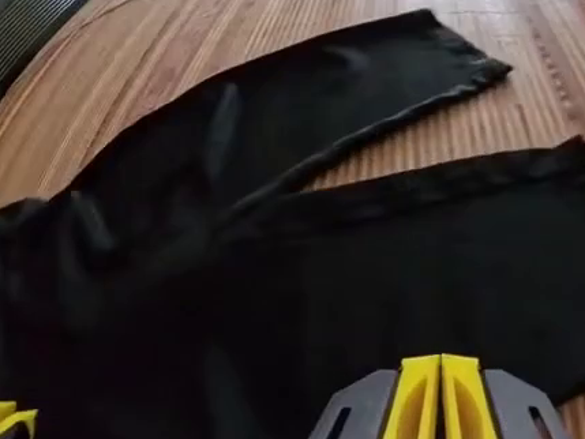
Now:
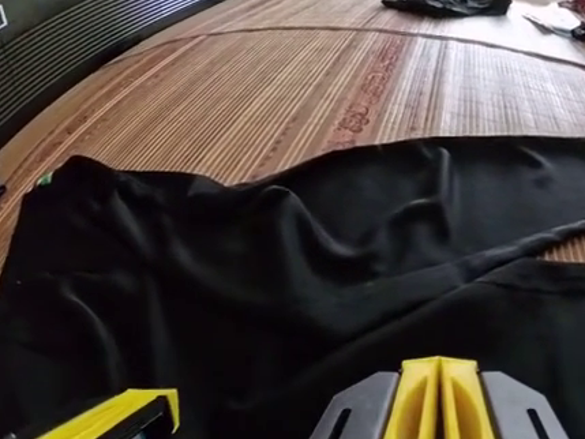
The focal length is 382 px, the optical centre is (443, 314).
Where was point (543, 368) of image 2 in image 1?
[273, 337]
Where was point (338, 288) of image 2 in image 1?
[100, 286]
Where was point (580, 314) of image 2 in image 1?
[336, 254]
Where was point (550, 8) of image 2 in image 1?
out of view
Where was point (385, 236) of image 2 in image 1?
[146, 213]
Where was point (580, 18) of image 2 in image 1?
out of view
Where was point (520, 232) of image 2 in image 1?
[291, 159]
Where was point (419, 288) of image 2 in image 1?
[156, 268]
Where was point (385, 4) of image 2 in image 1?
out of view
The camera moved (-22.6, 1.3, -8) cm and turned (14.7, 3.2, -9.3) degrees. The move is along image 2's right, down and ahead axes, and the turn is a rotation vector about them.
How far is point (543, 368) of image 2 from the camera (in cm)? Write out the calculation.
Match in image 1: (273, 337)
Lens distortion: too large to triangulate
Depth by eye ~ 31.8 cm
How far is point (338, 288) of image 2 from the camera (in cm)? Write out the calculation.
Match in image 1: (100, 286)
Lens distortion: too large to triangulate
Depth by eye ~ 32.7 cm
